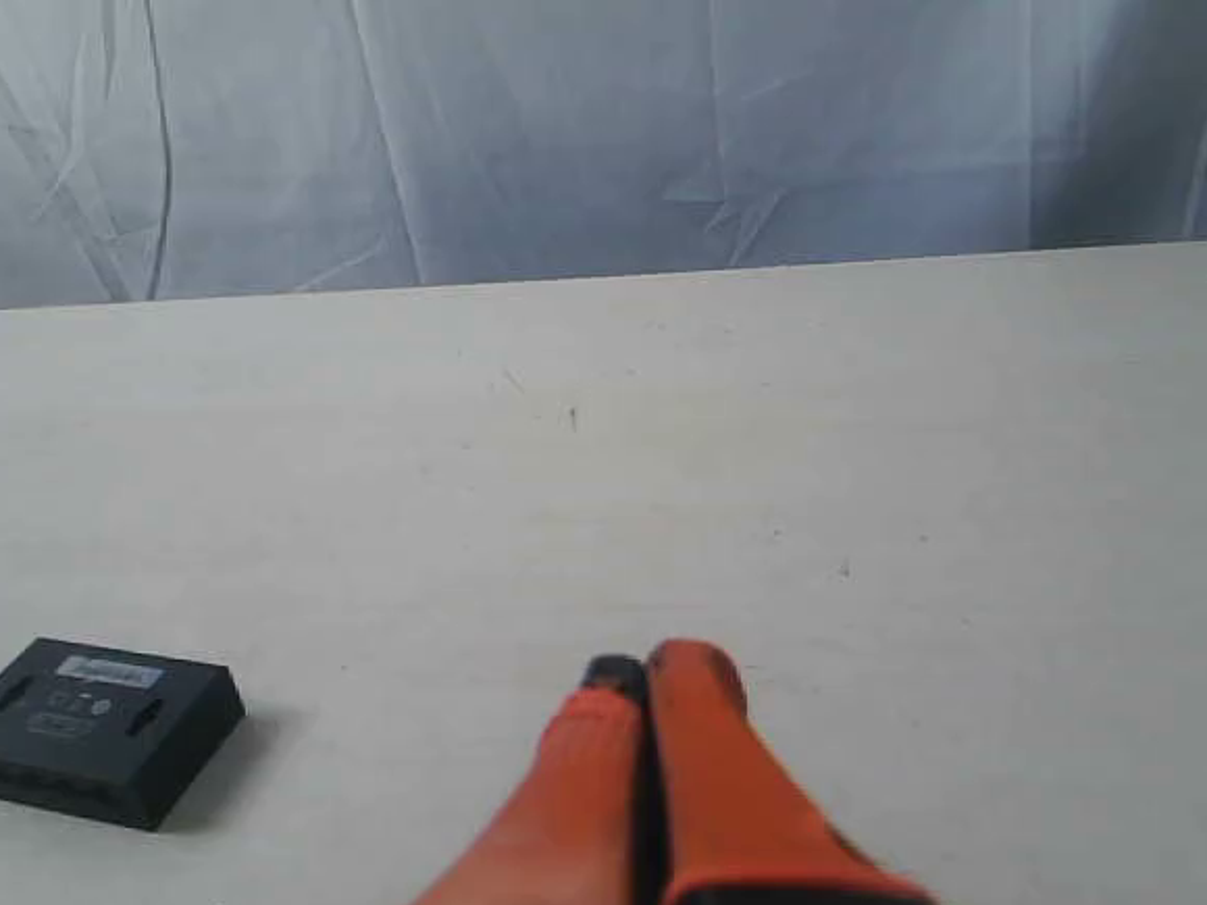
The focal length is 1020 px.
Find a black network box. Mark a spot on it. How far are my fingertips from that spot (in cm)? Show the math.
Where the fingertips would meet: at (651, 743), depth ≈ 12.0 cm
Black network box: at (92, 733), depth ≈ 33.1 cm
Forward = object depth - fingertip depth = 33.1 - 12.0 = 21.1 cm
Right of the fingertips ≈ -17.6 cm
Down from the fingertips ≈ 5.5 cm
Distance = √(forward² + right² + down²) = √(21.1² + (-17.6)² + 5.5²) = 28.0 cm
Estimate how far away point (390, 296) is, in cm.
65.9
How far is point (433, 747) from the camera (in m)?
0.343
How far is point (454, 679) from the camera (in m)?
0.369
